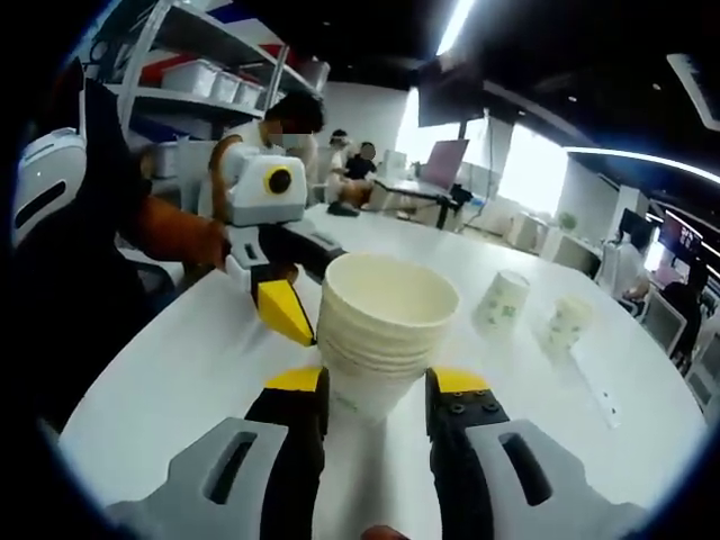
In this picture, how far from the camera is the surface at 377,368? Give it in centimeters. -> Approx. 10.2 centimetres
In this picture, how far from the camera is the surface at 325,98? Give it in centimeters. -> Approx. 416.6 centimetres
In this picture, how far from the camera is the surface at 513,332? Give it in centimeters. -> Approx. 31.1 centimetres
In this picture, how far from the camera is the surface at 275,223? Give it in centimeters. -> Approx. 21.5 centimetres
